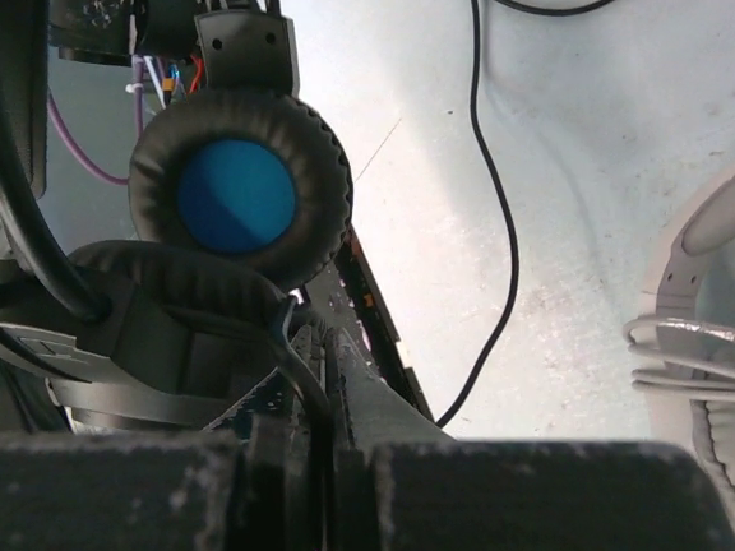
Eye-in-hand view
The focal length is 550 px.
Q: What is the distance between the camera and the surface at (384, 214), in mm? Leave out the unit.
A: 396
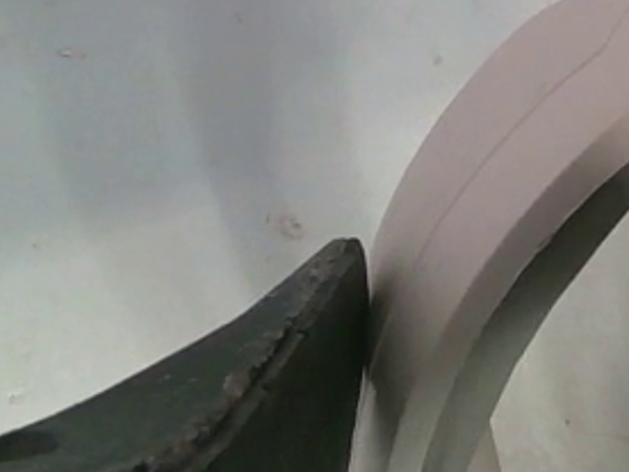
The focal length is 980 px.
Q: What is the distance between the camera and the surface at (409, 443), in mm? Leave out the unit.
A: 131
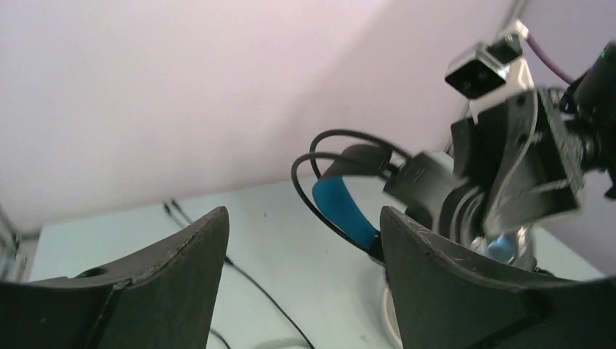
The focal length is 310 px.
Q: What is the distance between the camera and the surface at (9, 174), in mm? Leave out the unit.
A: 545
